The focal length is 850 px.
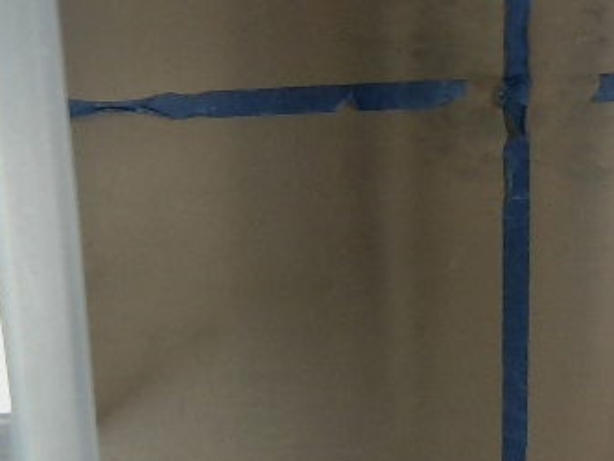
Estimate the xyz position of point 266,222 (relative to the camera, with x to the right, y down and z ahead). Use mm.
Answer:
(-15, -3, 321)

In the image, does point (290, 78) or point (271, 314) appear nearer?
point (290, 78)

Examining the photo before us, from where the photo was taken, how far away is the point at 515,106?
298 mm

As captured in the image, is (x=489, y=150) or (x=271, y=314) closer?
(x=489, y=150)

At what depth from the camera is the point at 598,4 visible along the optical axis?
0.932 feet

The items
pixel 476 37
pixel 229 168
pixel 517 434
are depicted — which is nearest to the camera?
pixel 476 37

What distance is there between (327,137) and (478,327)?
94mm

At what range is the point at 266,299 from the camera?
33.1cm

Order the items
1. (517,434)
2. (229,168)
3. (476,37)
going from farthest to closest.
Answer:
(517,434)
(229,168)
(476,37)

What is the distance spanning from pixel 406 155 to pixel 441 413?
0.349ft

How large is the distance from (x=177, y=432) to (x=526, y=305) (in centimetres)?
14.9

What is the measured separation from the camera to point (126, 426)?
0.355 meters

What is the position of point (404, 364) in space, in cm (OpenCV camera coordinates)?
(3.8, 5.2, 33.4)

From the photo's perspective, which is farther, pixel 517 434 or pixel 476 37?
pixel 517 434

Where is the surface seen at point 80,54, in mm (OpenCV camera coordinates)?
(-81, -63, 308)

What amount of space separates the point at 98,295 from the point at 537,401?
0.579 ft

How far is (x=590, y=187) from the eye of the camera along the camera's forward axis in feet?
0.999

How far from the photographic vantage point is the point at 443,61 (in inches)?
11.64

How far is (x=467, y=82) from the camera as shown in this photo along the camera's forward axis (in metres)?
0.297

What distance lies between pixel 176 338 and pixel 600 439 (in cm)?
17.3

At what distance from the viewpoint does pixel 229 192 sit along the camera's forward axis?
319mm

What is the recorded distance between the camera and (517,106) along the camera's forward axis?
0.298 m

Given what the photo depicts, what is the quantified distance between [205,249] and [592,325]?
0.493 ft
